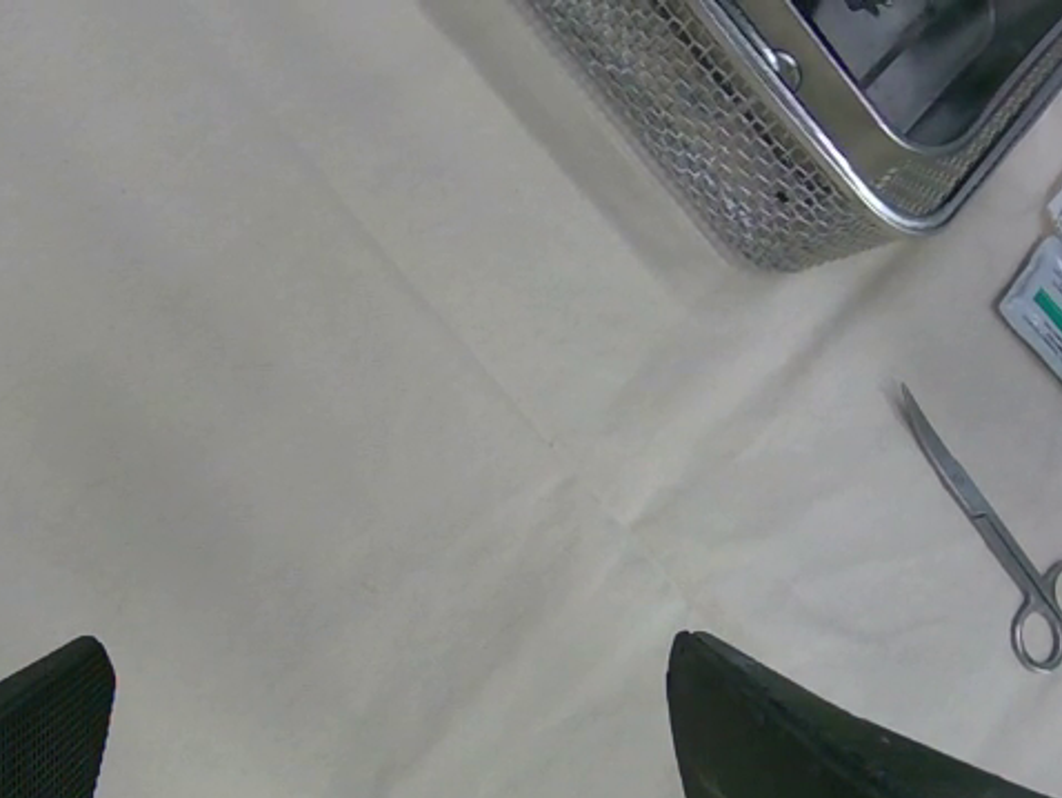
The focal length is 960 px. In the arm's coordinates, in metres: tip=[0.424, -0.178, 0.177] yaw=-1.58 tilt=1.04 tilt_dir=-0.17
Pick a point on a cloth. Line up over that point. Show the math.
Cloth: at (181, 327)
Where the gripper would land: (255, 669)
Gap right in the image ≈ -0.026 m
Gap up in the image ≈ 0.105 m
Image right, in the arm's axes = (cos(yaw), sin(yaw)) = (cos(-1.58), sin(-1.58)) = (-0.009, -1.000)
Image up, in the arm's axes = (-sin(yaw), cos(yaw)) = (1.000, -0.009)
Move = gap right · image right + gap up · image up = -0.026 · (-0.009, -1.000) + 0.105 · (1.000, -0.009) = (0.105, 0.025) m
Target = tip + move = (0.424, -0.178) + (0.105, 0.025) = (0.529, -0.153) m
Distance to move = √(0.105² + 0.025²) = 0.108 m
Lined up before the move (within 0.02 m)? 0.108 ≥ 0.02, so no
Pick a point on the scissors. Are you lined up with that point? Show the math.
Scissors: at (1036, 579)
Where the gripper would land: (255, 669)
Gap right in the image ≈ 0.325 m
Gap up in the image ≈ 0.039 m
Image right, in the arm's axes = (cos(yaw), sin(yaw)) = (cos(-1.58), sin(-1.58)) = (-0.009, -1.000)
Image up, in the arm's axes = (-sin(yaw), cos(yaw)) = (1.000, -0.009)
Move = gap right · image right + gap up · image up = 0.325 · (-0.009, -1.000) + 0.039 · (1.000, -0.009) = (0.036, -0.325) m
Target = tip + move = (0.424, -0.178) + (0.036, -0.325) = (0.460, -0.503) m
Distance to move = √(0.036² + (-0.325)²) = 0.327 m
Lined up (within 0.02 m)? 0.327 ≥ 0.02, so no
